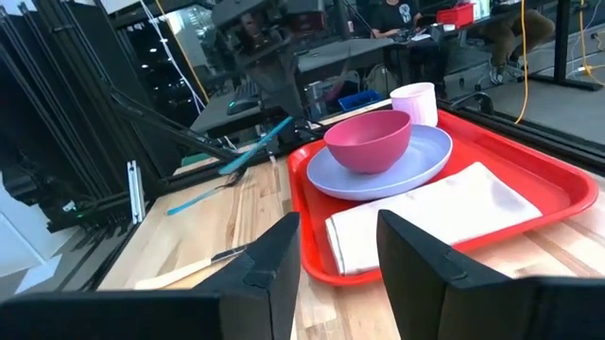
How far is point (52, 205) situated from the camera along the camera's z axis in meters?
0.74

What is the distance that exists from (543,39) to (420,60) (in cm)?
134.4

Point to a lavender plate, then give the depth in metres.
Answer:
(415, 161), 0.517 metres

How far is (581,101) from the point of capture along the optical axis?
271.0 centimetres

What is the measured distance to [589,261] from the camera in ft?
0.93

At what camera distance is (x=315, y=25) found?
1.119 ft

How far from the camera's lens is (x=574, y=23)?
10.175ft

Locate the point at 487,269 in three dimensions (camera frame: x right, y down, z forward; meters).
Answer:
(0.037, 0.021, 0.063)

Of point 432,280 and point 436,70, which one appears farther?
point 436,70

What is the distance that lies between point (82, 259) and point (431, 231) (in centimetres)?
308.9

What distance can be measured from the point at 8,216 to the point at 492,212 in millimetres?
3468

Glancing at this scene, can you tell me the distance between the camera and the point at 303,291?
0.35 metres

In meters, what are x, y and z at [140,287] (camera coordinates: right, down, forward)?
(-0.242, 0.167, 0.436)

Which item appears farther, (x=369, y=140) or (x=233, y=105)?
(x=233, y=105)

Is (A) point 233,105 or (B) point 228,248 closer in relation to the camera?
(B) point 228,248

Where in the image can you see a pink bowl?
(368,140)

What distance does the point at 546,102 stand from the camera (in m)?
2.90

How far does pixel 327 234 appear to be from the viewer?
419mm

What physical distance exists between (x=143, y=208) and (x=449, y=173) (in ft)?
2.11
